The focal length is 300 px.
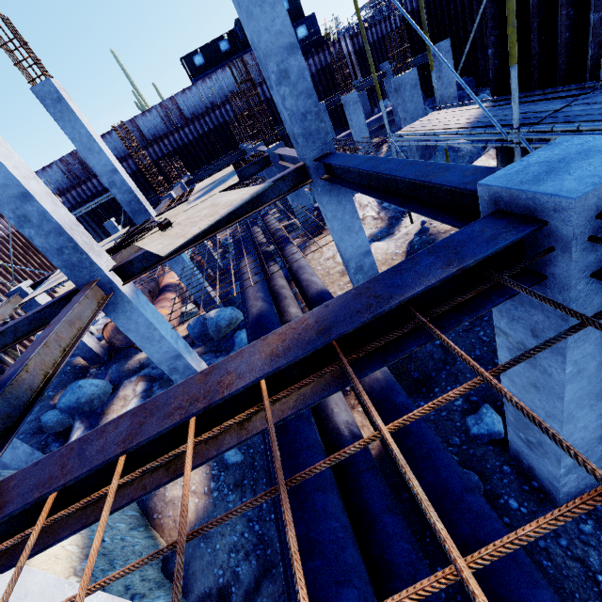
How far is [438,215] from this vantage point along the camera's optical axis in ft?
9.21

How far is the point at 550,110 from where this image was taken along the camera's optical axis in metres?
4.69

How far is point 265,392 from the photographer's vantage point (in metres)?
1.63

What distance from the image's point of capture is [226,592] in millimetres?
5078

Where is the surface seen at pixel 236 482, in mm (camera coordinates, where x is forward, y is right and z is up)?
(6480, -1387, -3898)

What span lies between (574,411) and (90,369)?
14262mm

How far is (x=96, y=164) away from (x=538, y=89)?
1114 centimetres

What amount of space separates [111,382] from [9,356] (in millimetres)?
8789

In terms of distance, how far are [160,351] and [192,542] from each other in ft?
12.2

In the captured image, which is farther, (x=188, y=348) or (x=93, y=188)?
(x=93, y=188)

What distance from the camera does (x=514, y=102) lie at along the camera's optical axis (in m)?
4.43

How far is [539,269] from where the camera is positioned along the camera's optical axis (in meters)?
1.78

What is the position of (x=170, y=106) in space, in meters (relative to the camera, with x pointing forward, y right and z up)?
(26.50, -11.47, 17.10)

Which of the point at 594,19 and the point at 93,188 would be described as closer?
the point at 594,19

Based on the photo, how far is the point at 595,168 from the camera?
148 cm

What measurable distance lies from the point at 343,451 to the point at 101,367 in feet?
43.6

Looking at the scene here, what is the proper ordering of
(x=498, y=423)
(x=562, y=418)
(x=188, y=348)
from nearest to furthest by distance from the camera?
(x=562, y=418) < (x=498, y=423) < (x=188, y=348)

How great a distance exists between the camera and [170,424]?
1591 mm

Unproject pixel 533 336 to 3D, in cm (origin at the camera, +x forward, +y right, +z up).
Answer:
(213, 165, -25)

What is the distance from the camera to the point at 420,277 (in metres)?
1.65

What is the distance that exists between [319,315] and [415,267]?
62 centimetres

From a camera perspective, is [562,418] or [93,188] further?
[93,188]

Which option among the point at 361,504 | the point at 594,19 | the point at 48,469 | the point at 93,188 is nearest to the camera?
the point at 48,469
